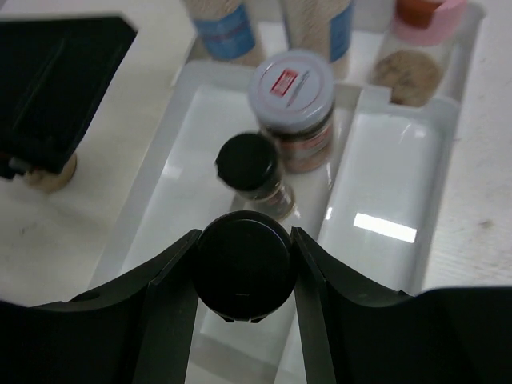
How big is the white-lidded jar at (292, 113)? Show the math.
Physical size ≈ 10.5 cm
Opposite edges: (292, 50), (292, 171)
Apparent size = 171 − 50 = 121 px
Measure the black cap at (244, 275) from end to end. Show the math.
Physical size ≈ 3.9 cm
Opposite edges: (242, 320), (248, 211)
Apparent size = √((248 − 242)² + (320 − 211)²) = 109 px
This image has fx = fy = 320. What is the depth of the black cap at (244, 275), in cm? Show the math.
Distance from the camera = focal length × physical size / apparent size = 320 × 3.9 / 109 = 11.4 cm
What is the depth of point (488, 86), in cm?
28.9
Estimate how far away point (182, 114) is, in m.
0.344
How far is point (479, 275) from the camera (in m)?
0.245
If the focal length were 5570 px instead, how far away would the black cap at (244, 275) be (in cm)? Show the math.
Distance from the camera = focal length × physical size / apparent size = 5570 × 3.9 / 109 = 199.3 cm
